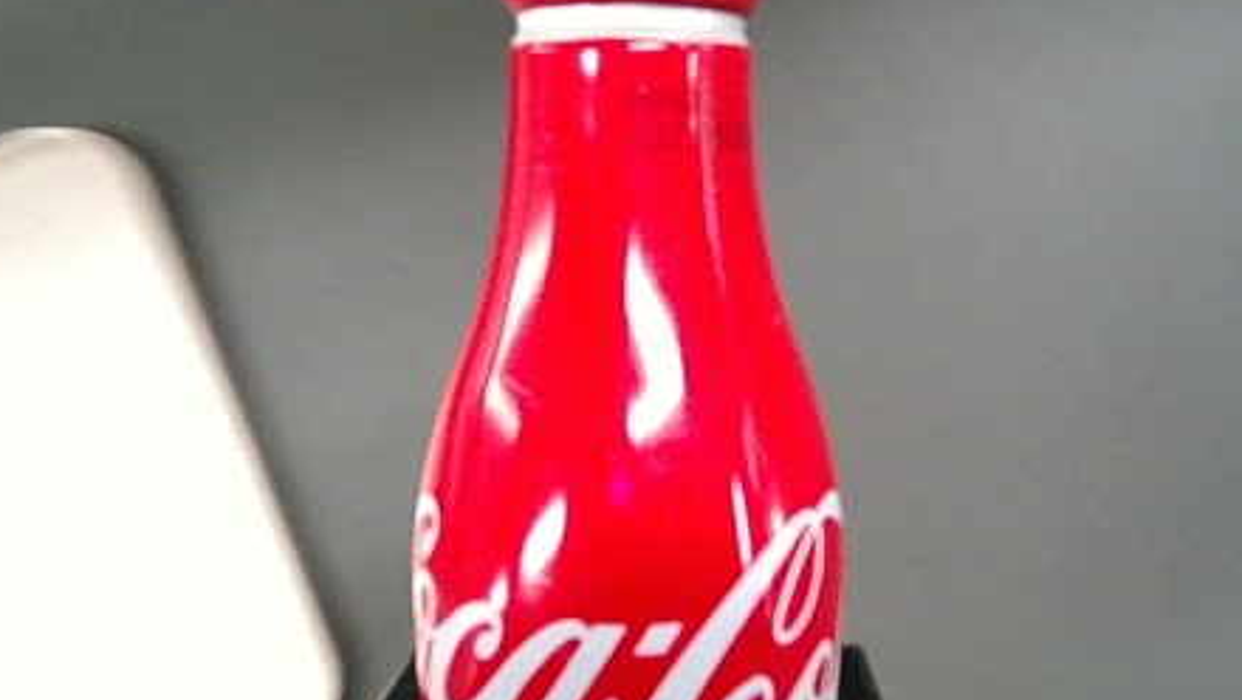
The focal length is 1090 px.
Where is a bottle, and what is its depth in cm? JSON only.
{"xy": [628, 548], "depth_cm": 9.3}
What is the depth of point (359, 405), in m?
0.429
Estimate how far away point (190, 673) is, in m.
0.428
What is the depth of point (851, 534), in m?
0.431
